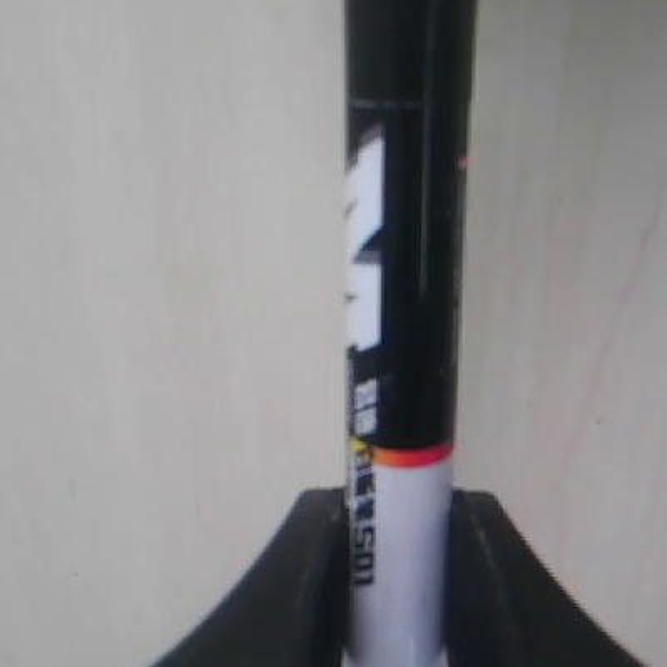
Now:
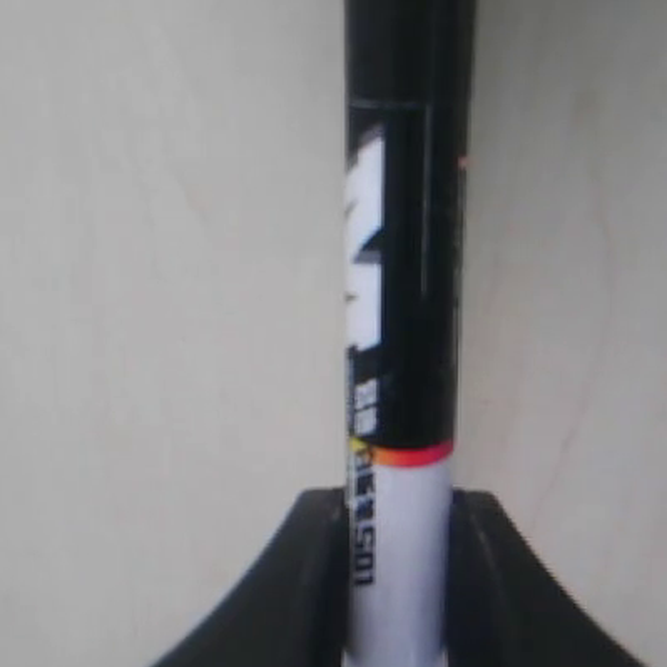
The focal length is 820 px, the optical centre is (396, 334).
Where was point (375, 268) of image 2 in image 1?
moved
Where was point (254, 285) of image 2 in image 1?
[331, 102]
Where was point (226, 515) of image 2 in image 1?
[299, 371]
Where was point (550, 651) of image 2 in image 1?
on the gripper
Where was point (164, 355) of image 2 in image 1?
[240, 193]
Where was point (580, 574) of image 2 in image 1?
[664, 402]
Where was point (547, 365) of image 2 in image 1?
[630, 160]
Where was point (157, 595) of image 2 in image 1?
[229, 470]
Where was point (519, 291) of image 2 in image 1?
[601, 77]
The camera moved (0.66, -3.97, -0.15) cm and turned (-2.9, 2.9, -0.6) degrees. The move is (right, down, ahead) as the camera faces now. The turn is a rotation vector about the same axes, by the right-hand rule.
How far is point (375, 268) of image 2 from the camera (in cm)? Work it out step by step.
Match in image 1: it moved, so can't triangulate
Depth by eye: about 8.8 cm
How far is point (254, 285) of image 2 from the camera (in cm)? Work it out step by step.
Match in image 1: (331, 102)
Lens distortion: small
Without the rotation = (331, 102) rotated by (2.9, -2.9, 0.6) degrees = (290, 54)
Parallax in y = 54 - 285 = -231 px
Pixels from centre = 54 - 334 = -280 px
Depth = (focal length * move down - pixels from centre * move ahead) / parallax = (820 * (-3.97) - (-280) * (-0.15)) / (-231) = (-3255.4 - 42) / (-231) = -3297.4 / (-231) = 14.3 cm
